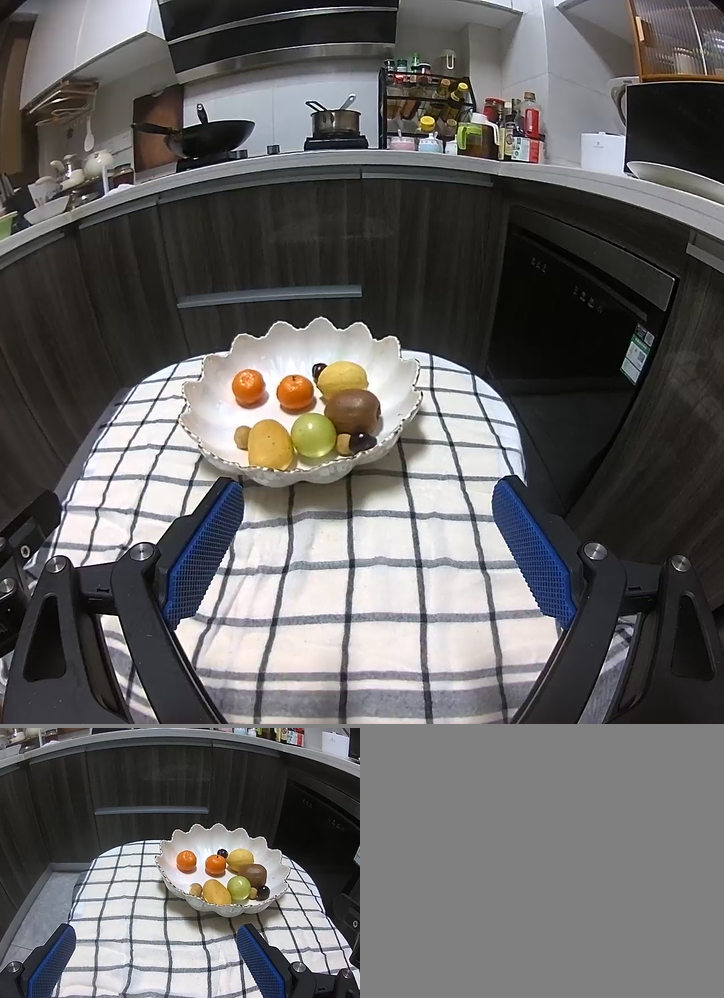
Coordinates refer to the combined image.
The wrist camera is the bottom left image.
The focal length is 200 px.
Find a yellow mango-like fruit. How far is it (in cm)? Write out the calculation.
Pixel: (216, 891)
Edges: (202, 889), (230, 894)
Span in the image = √((230 - 202)² + (894 - 889)²) = 28 px
Actual span ≈ 5.2 cm
Depth = focal length × actual span / span in the image = 200 × 5.2 / 28 = 37.1 cm
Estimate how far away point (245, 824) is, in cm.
98.2
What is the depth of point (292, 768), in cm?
69.7
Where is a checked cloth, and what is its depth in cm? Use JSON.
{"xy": [146, 940], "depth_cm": 31.8}
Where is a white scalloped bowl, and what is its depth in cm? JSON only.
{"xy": [226, 839], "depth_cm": 50.0}
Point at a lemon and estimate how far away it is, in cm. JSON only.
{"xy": [240, 858], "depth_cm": 41.1}
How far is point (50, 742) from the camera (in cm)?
102.8
